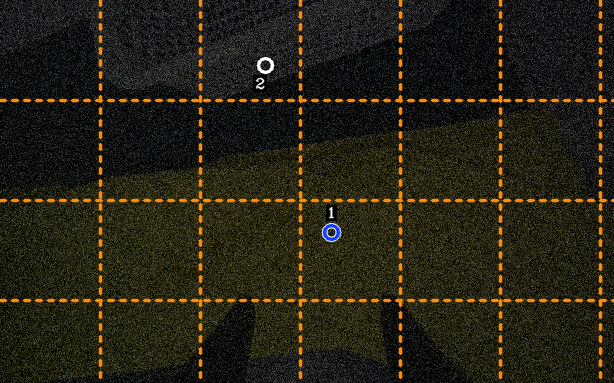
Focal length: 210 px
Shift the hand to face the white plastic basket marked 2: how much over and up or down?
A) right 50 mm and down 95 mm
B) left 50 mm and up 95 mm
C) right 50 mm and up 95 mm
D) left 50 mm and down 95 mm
B
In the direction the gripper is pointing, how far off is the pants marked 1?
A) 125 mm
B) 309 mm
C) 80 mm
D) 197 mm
A
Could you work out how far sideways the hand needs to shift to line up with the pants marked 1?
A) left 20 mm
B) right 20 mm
B
